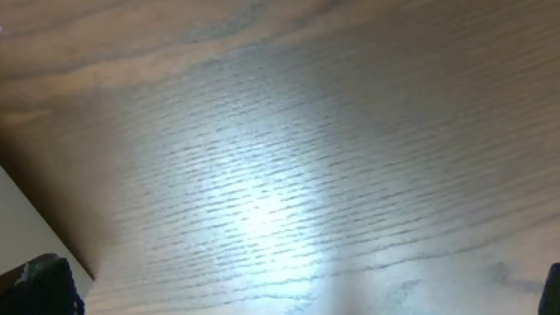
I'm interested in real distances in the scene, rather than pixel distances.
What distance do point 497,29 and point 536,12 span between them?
2.2 cm

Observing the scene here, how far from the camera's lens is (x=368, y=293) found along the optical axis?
344 mm

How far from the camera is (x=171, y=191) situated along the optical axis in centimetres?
31.9

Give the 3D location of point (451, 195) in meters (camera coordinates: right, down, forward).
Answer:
(0.108, 0.024, 0.305)

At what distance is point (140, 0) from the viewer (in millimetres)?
266

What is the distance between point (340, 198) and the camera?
31.2 centimetres

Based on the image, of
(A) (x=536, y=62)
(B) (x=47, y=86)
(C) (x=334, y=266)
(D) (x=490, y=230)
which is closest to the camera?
(A) (x=536, y=62)

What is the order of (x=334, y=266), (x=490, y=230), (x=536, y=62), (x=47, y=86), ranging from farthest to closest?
(x=334, y=266), (x=490, y=230), (x=47, y=86), (x=536, y=62)

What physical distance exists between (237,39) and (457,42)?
122 mm

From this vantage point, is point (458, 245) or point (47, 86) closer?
point (47, 86)

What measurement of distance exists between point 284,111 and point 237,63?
3.9 centimetres

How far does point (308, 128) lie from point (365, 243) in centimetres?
9.1

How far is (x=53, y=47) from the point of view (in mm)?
282

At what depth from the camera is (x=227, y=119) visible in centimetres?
29.4

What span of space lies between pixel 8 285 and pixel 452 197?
10.67 inches

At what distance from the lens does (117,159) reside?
1.023ft

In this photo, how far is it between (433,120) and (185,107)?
0.147 metres

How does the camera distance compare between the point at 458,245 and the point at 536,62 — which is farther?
the point at 458,245

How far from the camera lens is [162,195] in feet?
1.054

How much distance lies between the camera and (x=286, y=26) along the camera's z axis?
0.266m

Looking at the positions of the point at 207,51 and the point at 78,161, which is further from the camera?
the point at 78,161

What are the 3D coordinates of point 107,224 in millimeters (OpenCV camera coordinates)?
(-115, 44, 335)

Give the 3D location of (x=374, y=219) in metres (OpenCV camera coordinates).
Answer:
(0.061, 0.040, 0.317)
